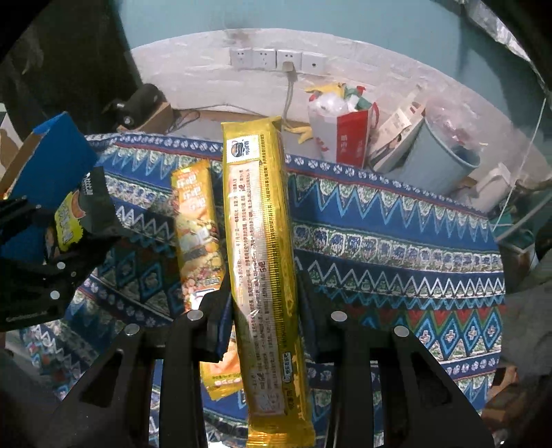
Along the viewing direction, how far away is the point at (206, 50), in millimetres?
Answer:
~554 mm
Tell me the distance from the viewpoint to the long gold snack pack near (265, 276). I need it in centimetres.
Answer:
~9.4 cm
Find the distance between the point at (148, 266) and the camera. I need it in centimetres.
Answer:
~19.0 cm
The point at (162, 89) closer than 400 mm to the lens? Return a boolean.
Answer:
false
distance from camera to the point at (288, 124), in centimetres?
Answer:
~79.1 cm
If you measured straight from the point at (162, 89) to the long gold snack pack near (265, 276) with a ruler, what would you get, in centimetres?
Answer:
~105.1 cm
